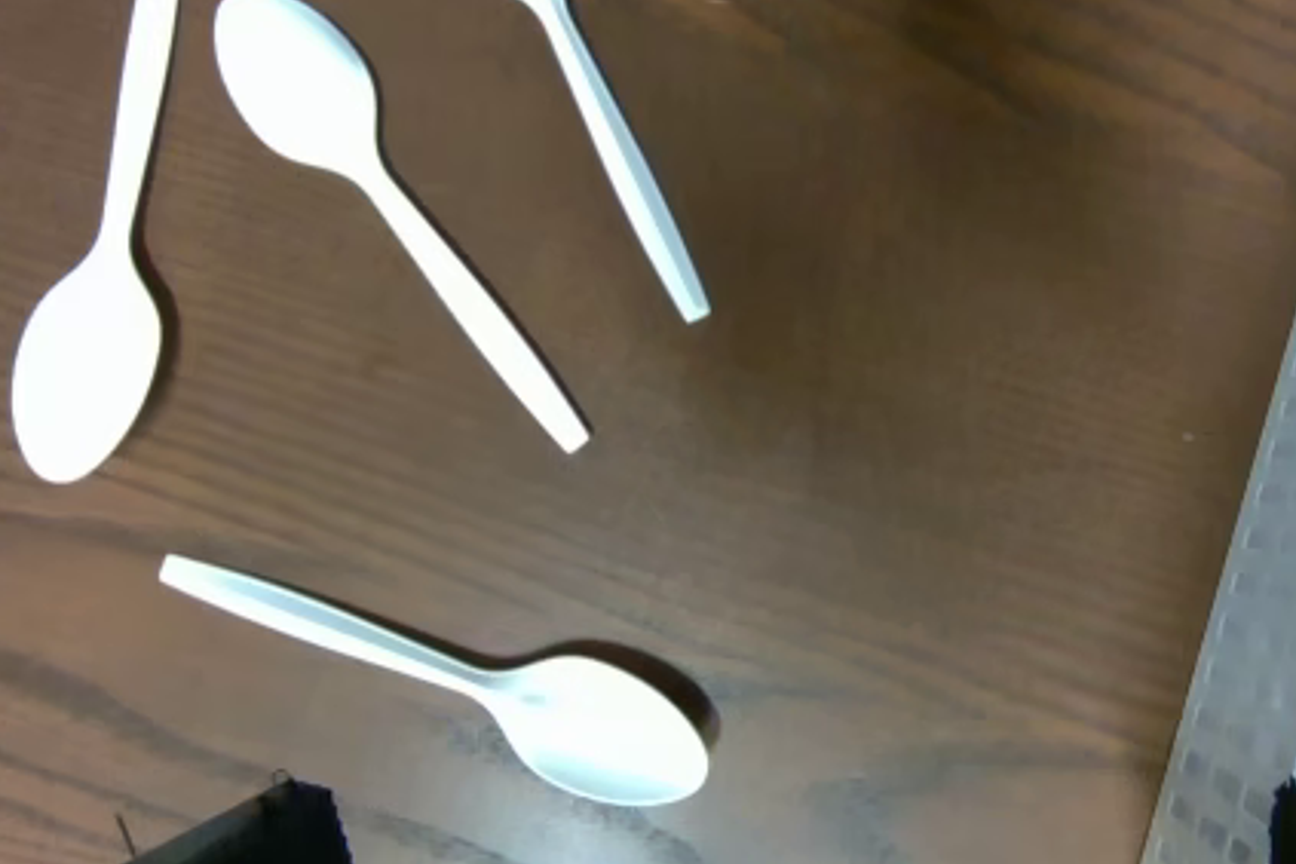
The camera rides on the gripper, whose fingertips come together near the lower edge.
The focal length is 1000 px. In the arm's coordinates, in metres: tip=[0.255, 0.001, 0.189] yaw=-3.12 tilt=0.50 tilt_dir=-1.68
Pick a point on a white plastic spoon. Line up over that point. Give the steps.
White plastic spoon: pixel (93, 338)
Spot straight below the gripper: (747, 627)
Offset right in the picture ≈ -0.186 m
Offset up in the picture ≈ 0.081 m
Picture right, in the arm's axes = (cos(yaw), sin(yaw)) = (cos(-3.12), sin(-3.12)) = (-1.000, -0.022)
Picture up, in the arm's axes = (-sin(yaw), cos(yaw)) = (0.022, -1.000)
Move = offset right · picture right + offset up · picture up = -0.186 · (-1.000, -0.022) + 0.081 · (0.022, -1.000) = (0.188, -0.077) m
Target = tip + move = (0.255, 0.001) + (0.188, -0.077) = (0.443, -0.076) m
Distance to move = √(0.188² + (-0.077)²) = 0.203 m
Lined up before moving (within 0.02 m)? 0.203 ≥ 0.02, so no
